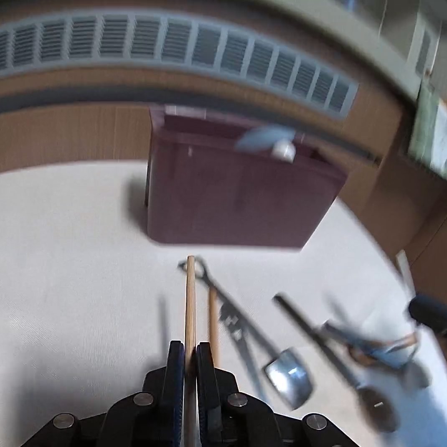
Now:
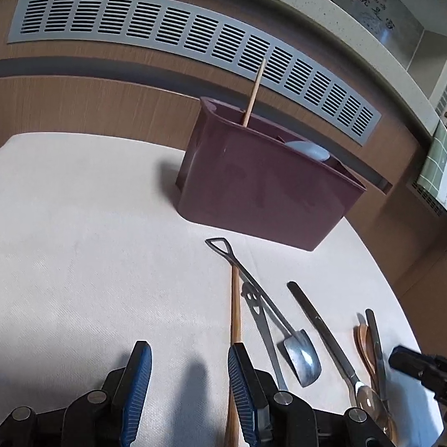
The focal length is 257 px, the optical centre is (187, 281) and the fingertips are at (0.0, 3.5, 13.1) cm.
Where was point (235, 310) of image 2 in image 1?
[213, 338]
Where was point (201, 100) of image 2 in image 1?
[150, 115]
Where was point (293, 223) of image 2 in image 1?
[276, 223]
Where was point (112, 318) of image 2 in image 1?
[86, 368]
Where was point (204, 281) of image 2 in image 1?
[177, 312]
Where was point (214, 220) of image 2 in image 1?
[188, 237]
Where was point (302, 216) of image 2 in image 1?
[284, 214]
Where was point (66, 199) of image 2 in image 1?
[35, 245]
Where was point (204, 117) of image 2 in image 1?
[153, 135]
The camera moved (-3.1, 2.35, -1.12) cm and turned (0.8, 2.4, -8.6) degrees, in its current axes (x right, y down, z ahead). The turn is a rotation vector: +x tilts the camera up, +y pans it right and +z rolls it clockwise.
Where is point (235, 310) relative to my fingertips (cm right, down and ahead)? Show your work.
Match in image 1: (213, 338)
Lens distortion: small
With the camera's turn undone = (213, 338) rotated by (-0.8, -2.4, 8.6) degrees = (193, 344)
Parallax in x = 193 - 235 = -42 px
Pixels from centre = 193 - 187 = 6 px
Depth = (focal length * move right - pixels from centre * move ahead) / parallax = (257 * (-3.1) - 6 * (-1.12)) / (-42) = (-796.7 - (-6.72)) / (-42) = -789.98 / (-42) = 18.8 cm
Right of the camera = (x - centre x) * depth / focal length = (235 - 187) * 18.8 / 257 = 3.5 cm
Down from the camera = (y - centre y) * depth / focal length = (310 - 281) * 18.8 / 257 = 2.1 cm
Offset = (right, down, depth) - fingertips = (3.5, 2.1, 18.8) - (0.0, 3.5, 13.1) = (3.5, -1.4, 5.7) cm
Between the fingers? no
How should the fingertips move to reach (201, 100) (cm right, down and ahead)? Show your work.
Match in image 1: (150, 115)
Lens distortion: too large to triangulate
Estimated depth ~ 20.0 cm
Right of the camera ~ 1.3 cm
Down from the camera ~ -17.1 cm
Offset = (right, down, depth) - fingertips = (1.3, -17.1, 20.0) - (0.0, 3.5, 13.1) = (1.3, -20.6, 6.9) cm
Between the fingers? no
